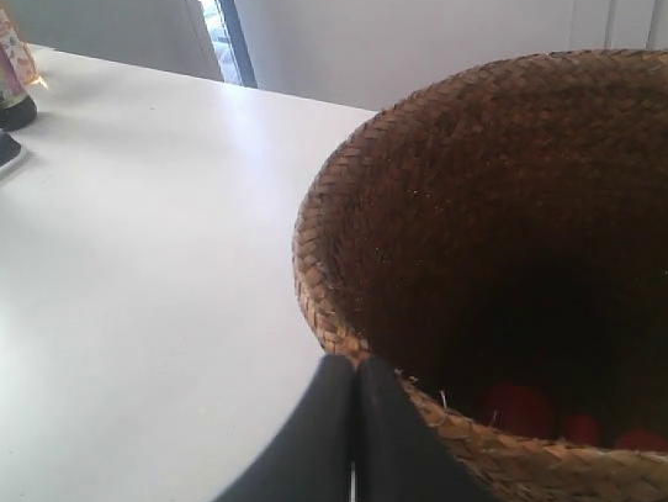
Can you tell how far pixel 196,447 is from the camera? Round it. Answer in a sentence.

It's about 48 cm away.

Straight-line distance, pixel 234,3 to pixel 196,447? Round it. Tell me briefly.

Just about 110 cm.

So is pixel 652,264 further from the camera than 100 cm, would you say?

nope

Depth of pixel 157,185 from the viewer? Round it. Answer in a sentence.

That's 78 cm.

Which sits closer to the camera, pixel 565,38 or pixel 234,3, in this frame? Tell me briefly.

Going with pixel 565,38.

